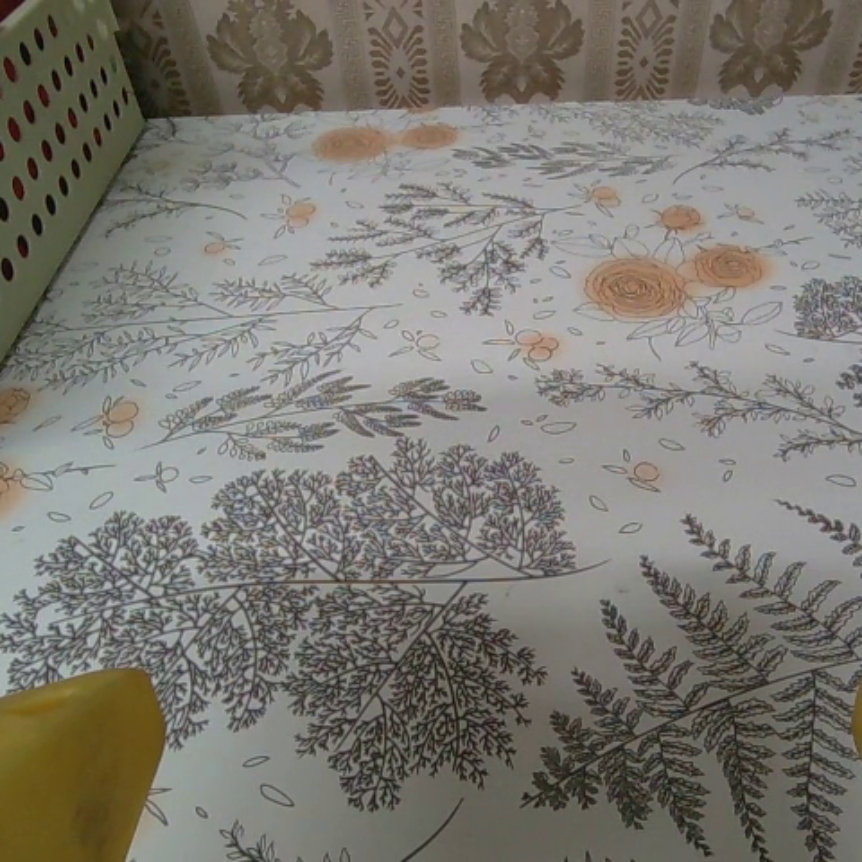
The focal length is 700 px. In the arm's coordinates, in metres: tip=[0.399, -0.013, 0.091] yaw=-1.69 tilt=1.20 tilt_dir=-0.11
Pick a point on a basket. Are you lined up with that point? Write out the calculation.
Basket: at (22, 151)
Where the gripper would land if it went straight down: (517, 846)
Error right in the image ≈ -0.181 m
Error up in the image ≈ 0.221 m
Image right, in the arm's axes = (cos(yaw), sin(yaw)) = (cos(-1.69), sin(-1.69)) = (-0.119, -0.993)
Image up, in the arm's axes = (-sin(yaw), cos(yaw)) = (0.993, -0.119)
Move = error right × image right + error up × image up = -0.181 × (-0.119, -0.993) + 0.221 × (0.993, -0.119) = (0.241, 0.153) m
Goal = tip + move = (0.399, -0.013) + (0.241, 0.153) = (0.640, 0.140) m
Distance to move = √(0.241² + 0.153²) = 0.285 m
Lined up (within 0.02 m)? 0.285 ≥ 0.02, so no
